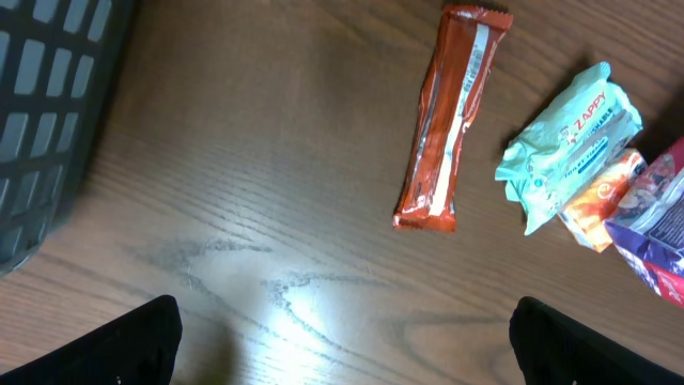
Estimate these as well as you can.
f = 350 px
pointing at the glossy red snack packet: required horizontal and vertical move
Report lengths in m.
right by 0.096 m / up by 0.071 m

Relative to my fingertips, how far to the side is the teal pack, in m?
right by 0.173 m

Along the line the hand is pointing, how far ahead of the fingertips does the glossy red snack packet lie, in m?
about 0.212 m

